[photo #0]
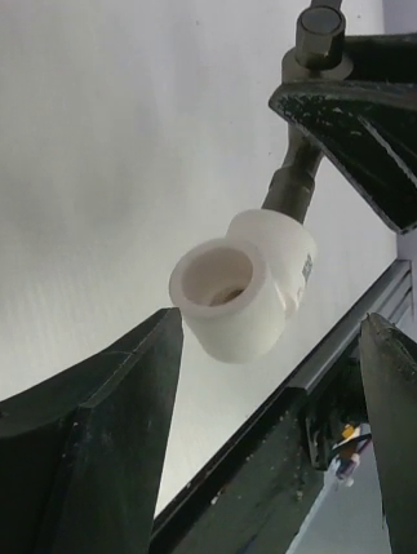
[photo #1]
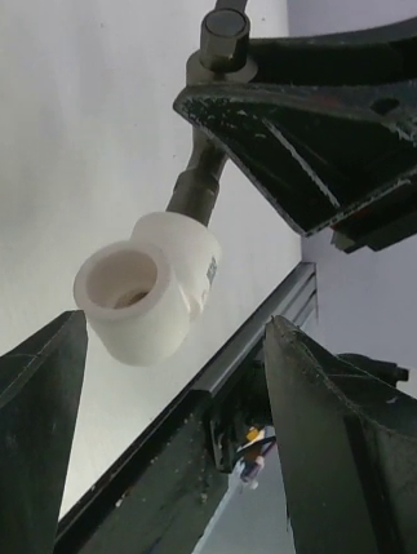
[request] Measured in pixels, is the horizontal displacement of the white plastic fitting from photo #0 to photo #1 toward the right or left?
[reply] Left.
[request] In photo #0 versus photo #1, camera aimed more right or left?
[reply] Left.
